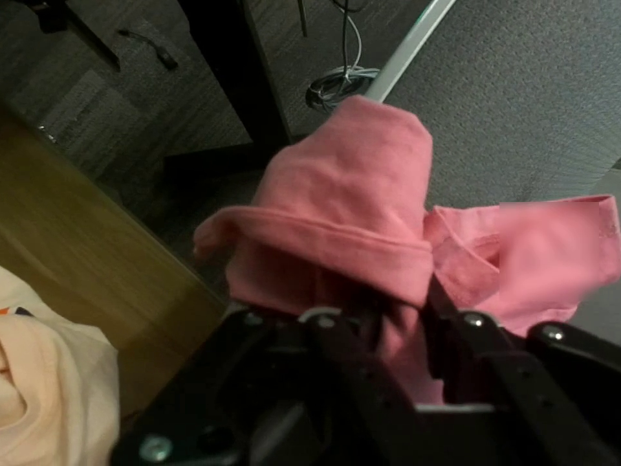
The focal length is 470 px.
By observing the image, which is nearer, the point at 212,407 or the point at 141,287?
the point at 212,407

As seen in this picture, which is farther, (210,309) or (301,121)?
(301,121)

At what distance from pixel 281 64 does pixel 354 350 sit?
1.327 meters

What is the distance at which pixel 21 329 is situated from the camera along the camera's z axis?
25.8 cm

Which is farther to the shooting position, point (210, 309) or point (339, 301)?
point (210, 309)

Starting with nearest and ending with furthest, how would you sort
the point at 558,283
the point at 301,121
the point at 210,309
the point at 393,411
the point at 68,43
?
1. the point at 393,411
2. the point at 558,283
3. the point at 210,309
4. the point at 301,121
5. the point at 68,43

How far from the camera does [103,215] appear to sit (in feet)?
1.821

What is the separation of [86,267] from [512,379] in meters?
0.542

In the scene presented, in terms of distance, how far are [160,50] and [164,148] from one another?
29.7 cm

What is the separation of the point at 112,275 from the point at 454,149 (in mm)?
464

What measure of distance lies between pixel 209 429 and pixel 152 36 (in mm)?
1498

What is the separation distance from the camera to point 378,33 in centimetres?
133.0

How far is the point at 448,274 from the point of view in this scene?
166 millimetres

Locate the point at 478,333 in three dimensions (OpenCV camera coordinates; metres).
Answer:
(0.043, 0.026, 0.121)

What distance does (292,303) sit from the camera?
0.494ft

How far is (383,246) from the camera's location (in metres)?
0.137

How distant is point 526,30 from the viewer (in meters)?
0.185

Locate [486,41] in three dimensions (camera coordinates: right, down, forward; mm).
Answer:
(68, -74, 184)

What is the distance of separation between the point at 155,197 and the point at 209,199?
0.154m

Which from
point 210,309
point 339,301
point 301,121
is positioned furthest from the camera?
point 301,121

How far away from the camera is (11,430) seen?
9.48 inches

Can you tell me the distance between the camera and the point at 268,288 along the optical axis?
15.2 centimetres

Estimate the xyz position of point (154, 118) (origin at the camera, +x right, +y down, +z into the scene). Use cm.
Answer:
(-44.2, -32.3, 134.5)
